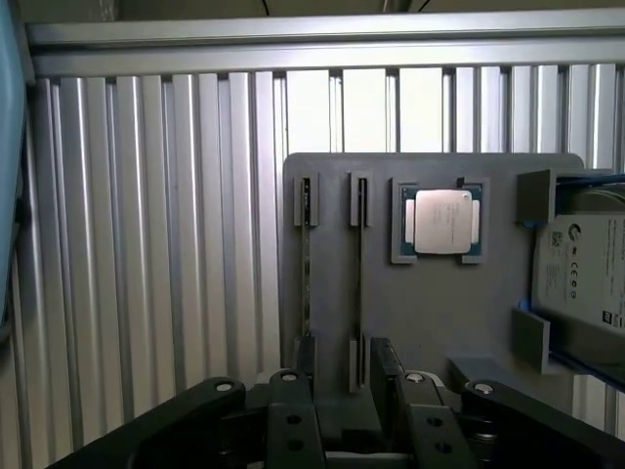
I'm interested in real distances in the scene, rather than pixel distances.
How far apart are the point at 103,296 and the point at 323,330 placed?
164 millimetres

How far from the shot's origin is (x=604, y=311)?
0.647 ft

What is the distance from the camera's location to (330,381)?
0.892ft

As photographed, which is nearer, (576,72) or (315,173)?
(315,173)

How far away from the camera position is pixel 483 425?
9.4cm

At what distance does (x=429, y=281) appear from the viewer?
267mm

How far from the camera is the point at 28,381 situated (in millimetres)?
284

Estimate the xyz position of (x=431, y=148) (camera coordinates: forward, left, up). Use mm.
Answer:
(271, -84, 64)

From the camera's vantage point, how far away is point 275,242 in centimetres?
27.6

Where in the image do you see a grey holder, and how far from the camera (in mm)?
[430,314], 269 mm

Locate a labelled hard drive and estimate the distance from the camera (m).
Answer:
(586, 265), 0.210 m

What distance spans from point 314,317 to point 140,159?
0.169 metres

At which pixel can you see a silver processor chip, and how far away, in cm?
[443,222], 25.1 cm

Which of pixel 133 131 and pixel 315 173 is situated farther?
pixel 133 131

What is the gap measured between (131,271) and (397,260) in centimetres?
19.1

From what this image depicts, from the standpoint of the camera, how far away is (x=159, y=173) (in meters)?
0.276

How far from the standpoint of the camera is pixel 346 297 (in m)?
0.269

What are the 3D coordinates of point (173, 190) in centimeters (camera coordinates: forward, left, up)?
(27.8, 10.0, 3.5)

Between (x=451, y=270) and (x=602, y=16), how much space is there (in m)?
0.204
